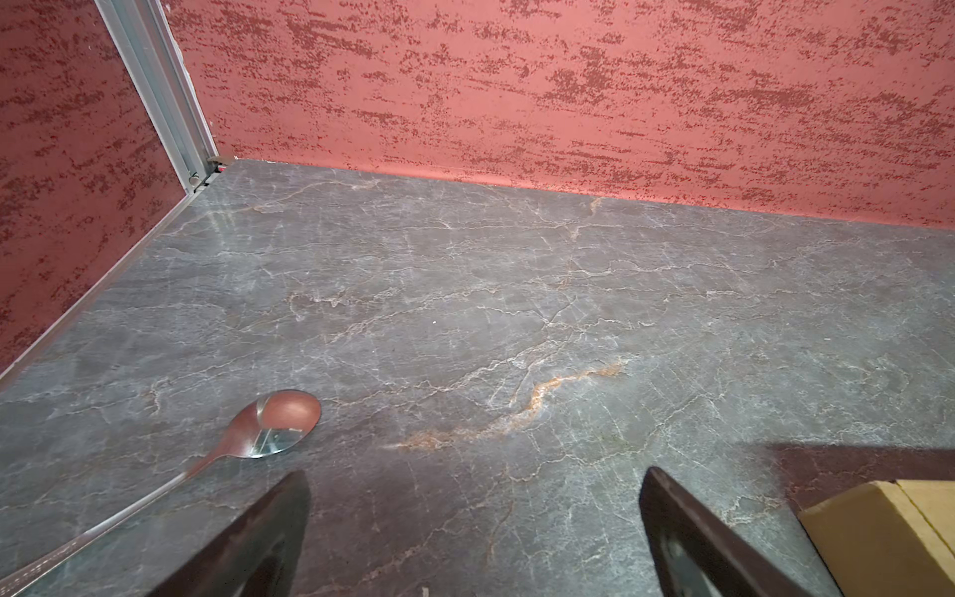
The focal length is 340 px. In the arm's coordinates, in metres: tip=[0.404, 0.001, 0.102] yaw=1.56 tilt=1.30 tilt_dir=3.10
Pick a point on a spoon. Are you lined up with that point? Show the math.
Spoon: pixel (270, 426)
Going straight down, the gripper lands at: (447, 570)
Error right in the image ≈ -0.101 m
Error up in the image ≈ 0.058 m
Image right, in the arm's axes = (cos(yaw), sin(yaw)) = (cos(1.56), sin(1.56)) = (0.011, 1.000)
Image up, in the arm's axes = (-sin(yaw), cos(yaw)) = (-1.000, 0.011)
Move = error right × image right + error up × image up = -0.101 × (0.011, 1.000) + 0.058 × (-1.000, 0.011) = (-0.059, -0.100) m
New position = tip + move = (0.404, 0.001) + (-0.059, -0.100) = (0.345, -0.099) m
Length of the move = √((-0.059)² + (-0.100)²) = 0.116 m
Lined up (within 0.02 m)? 0.116 ≥ 0.02, so no
